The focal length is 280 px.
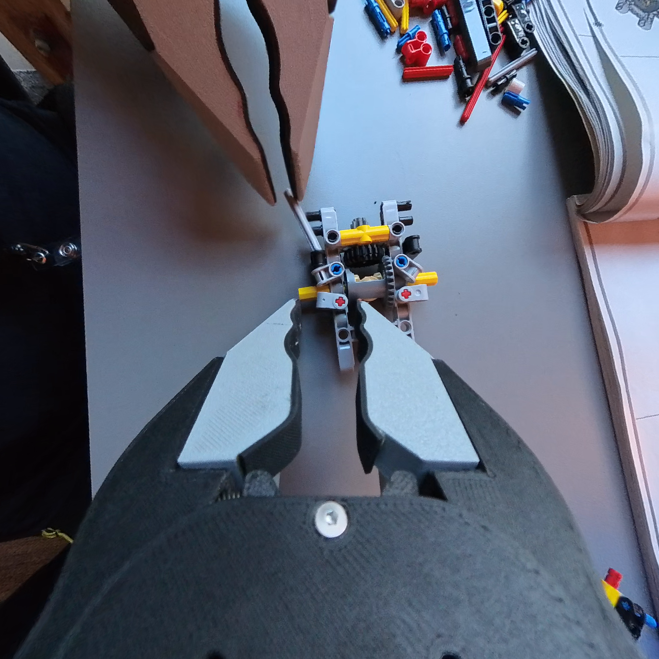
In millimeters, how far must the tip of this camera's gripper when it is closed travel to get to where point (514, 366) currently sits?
117

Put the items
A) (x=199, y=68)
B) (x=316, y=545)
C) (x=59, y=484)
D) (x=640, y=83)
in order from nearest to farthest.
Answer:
(x=316, y=545) < (x=199, y=68) < (x=640, y=83) < (x=59, y=484)

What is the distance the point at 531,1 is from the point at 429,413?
27.8cm

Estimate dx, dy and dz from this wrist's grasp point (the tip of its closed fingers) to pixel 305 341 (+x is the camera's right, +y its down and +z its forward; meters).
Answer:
(-0.013, 0.021, 0.002)

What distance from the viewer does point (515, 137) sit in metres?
0.175

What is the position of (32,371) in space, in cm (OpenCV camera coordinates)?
(-17.5, 2.5, 16.3)

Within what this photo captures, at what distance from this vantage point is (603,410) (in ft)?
0.550

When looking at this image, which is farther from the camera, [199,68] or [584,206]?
[584,206]

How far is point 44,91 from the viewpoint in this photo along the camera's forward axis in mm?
826

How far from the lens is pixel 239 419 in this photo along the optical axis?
73 millimetres

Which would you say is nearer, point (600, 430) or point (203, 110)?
point (203, 110)

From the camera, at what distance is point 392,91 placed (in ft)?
0.555

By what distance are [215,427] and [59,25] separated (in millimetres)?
1104

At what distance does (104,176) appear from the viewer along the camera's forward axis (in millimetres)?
150

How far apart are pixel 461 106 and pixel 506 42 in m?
0.053

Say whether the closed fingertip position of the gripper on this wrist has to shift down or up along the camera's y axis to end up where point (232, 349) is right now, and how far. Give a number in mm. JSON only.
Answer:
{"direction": "down", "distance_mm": 21}

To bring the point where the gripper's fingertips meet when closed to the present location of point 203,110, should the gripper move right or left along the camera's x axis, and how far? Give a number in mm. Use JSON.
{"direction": "left", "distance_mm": 47}

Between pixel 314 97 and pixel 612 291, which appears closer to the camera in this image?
pixel 314 97

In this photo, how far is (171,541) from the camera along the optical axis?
0.154 feet

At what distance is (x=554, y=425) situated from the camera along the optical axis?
164 mm

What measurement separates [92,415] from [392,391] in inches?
6.11

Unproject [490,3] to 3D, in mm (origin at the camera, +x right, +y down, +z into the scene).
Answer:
(96, -193, 164)

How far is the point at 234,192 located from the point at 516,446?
17.1cm

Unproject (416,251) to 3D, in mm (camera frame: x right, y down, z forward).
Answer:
(43, -39, 138)

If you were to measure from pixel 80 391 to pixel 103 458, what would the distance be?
0.270 feet

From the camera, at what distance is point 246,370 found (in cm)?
8.9

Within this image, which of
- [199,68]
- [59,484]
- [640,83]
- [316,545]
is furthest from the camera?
[59,484]
